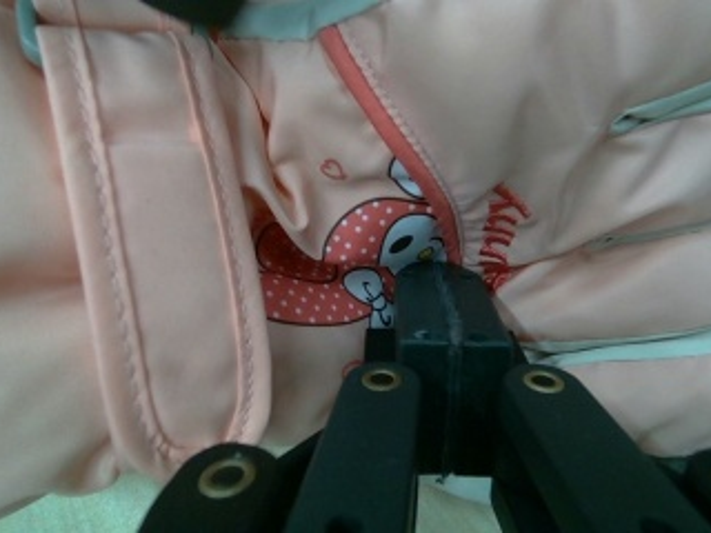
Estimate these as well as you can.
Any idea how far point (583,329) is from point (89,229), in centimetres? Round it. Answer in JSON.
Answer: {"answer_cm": 9}
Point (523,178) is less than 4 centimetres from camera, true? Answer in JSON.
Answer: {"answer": false}
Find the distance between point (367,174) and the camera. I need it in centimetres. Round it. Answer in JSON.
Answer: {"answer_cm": 8}
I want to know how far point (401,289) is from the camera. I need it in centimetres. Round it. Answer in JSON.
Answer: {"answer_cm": 9}
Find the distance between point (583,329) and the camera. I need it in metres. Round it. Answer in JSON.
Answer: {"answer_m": 0.09}
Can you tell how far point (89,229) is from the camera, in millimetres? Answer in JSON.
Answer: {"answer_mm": 81}
